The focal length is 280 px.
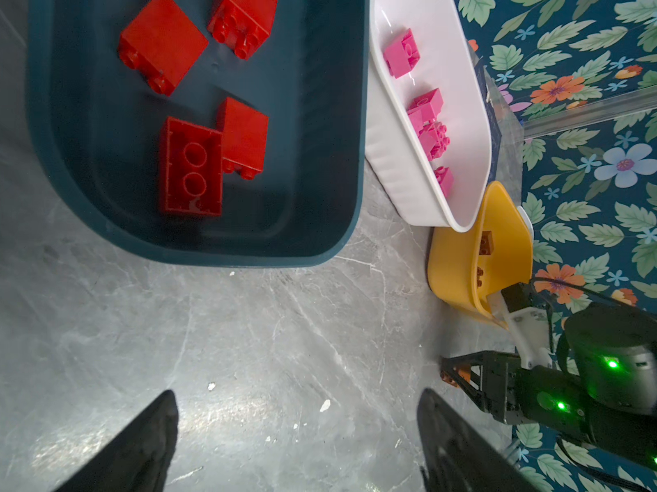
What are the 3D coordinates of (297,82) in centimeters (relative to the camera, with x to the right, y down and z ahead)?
(-2.6, -12.5, 22.4)

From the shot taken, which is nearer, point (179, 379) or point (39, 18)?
point (39, 18)

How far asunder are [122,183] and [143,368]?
101mm

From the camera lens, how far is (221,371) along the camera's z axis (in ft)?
0.611

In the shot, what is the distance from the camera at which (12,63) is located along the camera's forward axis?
117 mm

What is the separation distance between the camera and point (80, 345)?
0.133 m

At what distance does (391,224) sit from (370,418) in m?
0.203

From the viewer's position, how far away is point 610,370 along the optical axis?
233mm

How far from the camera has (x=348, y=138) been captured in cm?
19.3

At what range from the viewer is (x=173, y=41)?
15.0 cm

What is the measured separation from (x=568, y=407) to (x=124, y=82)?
1.414 feet

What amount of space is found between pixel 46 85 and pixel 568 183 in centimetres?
91.9

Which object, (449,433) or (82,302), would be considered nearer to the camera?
(449,433)

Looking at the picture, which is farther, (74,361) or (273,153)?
(273,153)

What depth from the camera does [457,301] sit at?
381 mm

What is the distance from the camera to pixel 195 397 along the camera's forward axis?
17.4 cm

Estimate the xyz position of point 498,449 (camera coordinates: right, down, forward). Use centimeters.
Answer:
(4.3, 4.9, 7.4)

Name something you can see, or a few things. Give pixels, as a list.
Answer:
- teal bin (194, 251)
